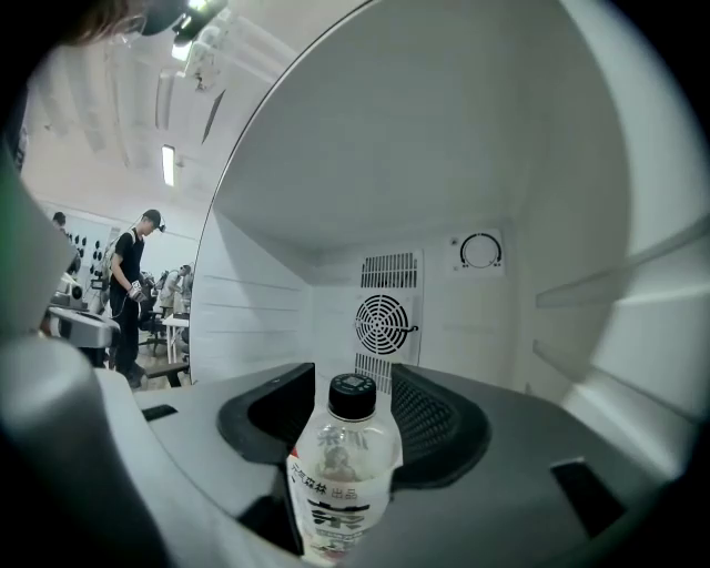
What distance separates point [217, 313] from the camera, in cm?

21.2

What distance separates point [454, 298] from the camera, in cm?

18.2

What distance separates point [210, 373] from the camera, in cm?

19.2

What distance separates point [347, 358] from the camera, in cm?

26.4

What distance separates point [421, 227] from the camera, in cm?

20.4

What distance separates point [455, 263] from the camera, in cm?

18.6

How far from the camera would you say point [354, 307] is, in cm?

26.9

